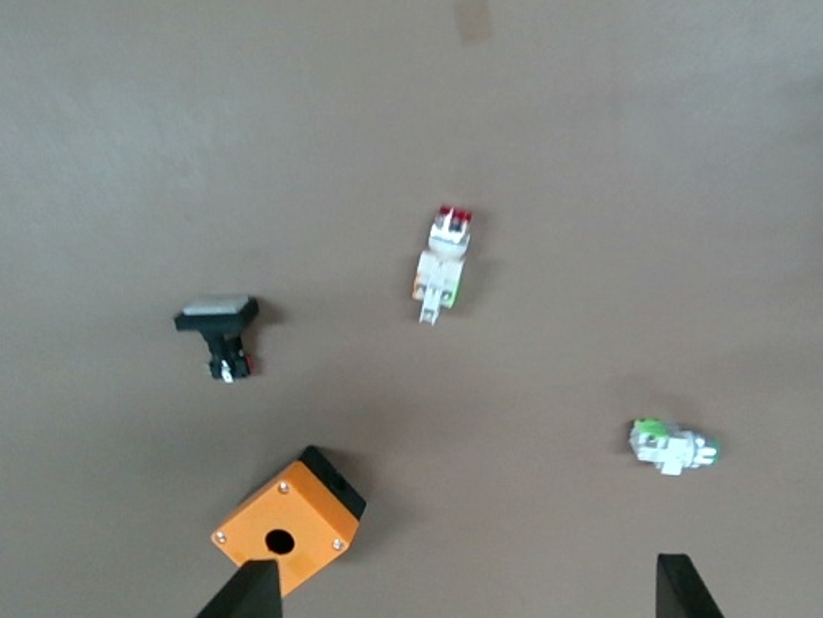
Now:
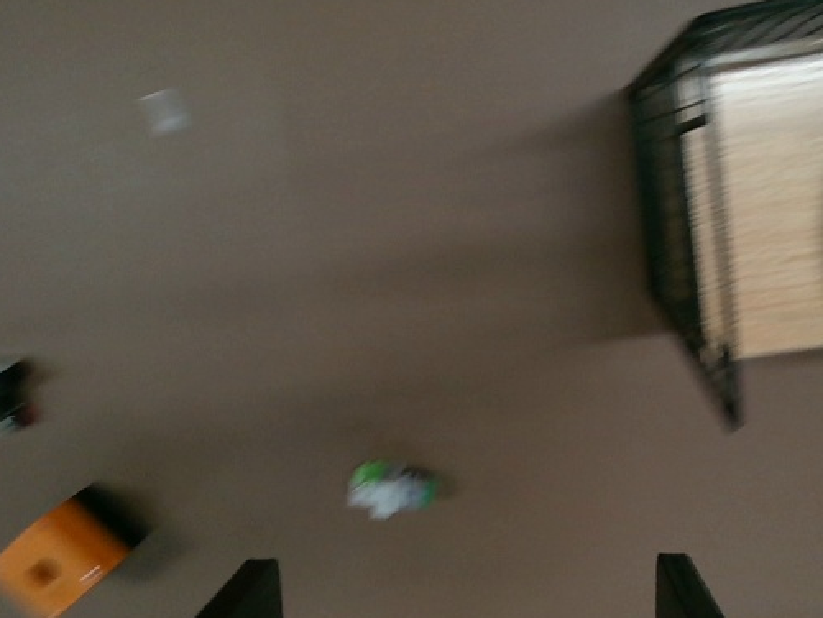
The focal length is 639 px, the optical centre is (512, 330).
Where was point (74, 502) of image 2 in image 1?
[301, 464]
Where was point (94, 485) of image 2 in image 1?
[314, 447]
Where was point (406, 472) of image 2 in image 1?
[682, 430]
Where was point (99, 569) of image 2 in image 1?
[341, 539]
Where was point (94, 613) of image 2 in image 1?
[284, 599]
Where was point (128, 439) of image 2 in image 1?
[362, 394]
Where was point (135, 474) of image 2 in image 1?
[362, 434]
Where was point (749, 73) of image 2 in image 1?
out of view
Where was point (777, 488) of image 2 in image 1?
out of view
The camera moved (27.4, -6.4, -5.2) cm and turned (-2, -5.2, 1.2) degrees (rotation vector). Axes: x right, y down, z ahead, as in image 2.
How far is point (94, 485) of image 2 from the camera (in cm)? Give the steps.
In image 1: (314, 447)
Lens distortion: small
Without the rotation = (314, 447) rotated by (2, 5.2, -1.2) degrees = (379, 425)
Shift in x = 379 - 94 = 285 px
Pixels from centre = 379 - 512 = -133 px
Depth = (focal length * move right - pixels from centre * move ahead) / shift = (639 * 27.4 - (-133) * (-5.2)) / 285 = (17508.6 - 691.6) / 285 = 16817 / 285 = 59.0 cm
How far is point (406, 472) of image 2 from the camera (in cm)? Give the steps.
In image 1: (682, 430)
Lens distortion: small
Without the rotation = (682, 430) rotated by (2, 5.2, -1.2) degrees = (747, 406)
Shift in x = 747 - 406 = 341 px
Pixels from centre = 747 - 512 = 235 px
Depth = (focal length * move right - pixels from centre * move ahead) / shift = (639 * 27.4 - 235 * (-5.2)) / 341 = (17508.6 - (-1222)) / 341 = 18730.6 / 341 = 54.9 cm
